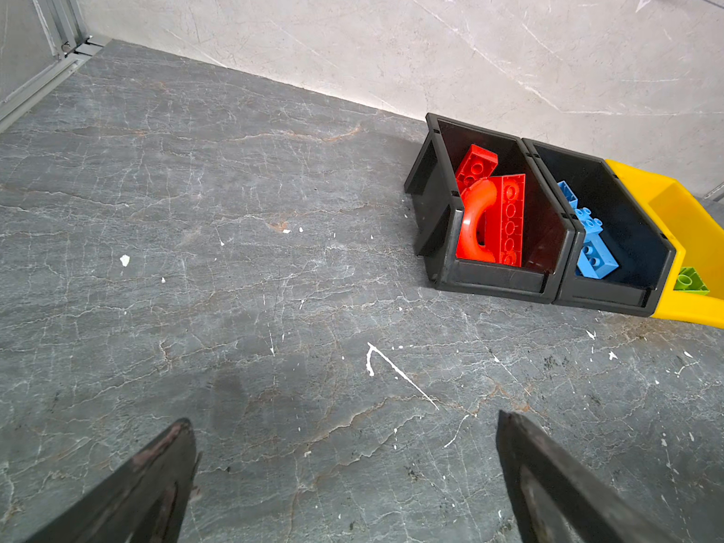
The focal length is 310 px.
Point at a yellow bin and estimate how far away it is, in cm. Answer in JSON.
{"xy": [708, 249], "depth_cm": 36.7}
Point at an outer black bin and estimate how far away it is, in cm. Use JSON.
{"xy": [532, 282], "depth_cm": 28.5}
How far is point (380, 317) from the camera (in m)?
0.271
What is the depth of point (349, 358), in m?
0.242
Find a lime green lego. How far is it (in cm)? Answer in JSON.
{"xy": [689, 282], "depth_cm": 34.6}
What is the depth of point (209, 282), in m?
0.251
